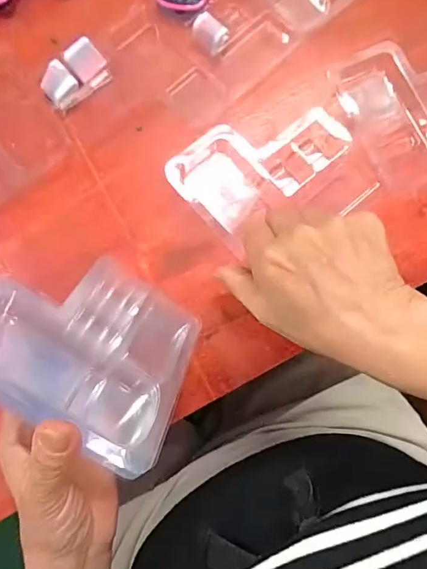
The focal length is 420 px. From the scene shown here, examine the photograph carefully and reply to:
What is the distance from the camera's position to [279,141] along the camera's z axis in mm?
342

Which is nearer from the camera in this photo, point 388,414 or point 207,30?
point 207,30

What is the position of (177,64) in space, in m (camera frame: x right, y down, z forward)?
(-0.031, -0.184, 0.361)

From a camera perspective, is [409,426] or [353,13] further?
[409,426]

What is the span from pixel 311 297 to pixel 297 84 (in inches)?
8.61

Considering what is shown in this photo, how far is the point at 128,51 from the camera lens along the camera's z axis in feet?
1.180

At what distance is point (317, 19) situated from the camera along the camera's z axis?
365mm

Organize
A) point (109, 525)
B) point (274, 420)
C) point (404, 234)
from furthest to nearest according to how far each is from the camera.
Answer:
point (274, 420)
point (404, 234)
point (109, 525)

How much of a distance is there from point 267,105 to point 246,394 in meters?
0.275

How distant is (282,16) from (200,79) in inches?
3.41

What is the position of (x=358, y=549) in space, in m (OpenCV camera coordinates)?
(0.074, 0.134, 0.212)

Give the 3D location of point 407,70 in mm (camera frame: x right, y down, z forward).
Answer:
(153, -170, 348)

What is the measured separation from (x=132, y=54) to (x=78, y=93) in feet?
0.186

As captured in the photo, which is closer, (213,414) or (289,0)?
(289,0)

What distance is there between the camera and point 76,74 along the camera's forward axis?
349mm

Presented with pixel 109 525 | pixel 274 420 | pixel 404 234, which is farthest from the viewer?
pixel 274 420

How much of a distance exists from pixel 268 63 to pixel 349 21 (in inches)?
2.96

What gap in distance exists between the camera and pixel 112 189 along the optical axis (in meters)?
0.343

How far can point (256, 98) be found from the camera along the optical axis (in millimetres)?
365

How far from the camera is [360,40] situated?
0.368m

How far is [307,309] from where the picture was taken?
0.238 m

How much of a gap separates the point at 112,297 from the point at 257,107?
20.2 centimetres

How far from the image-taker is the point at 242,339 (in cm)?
32.4
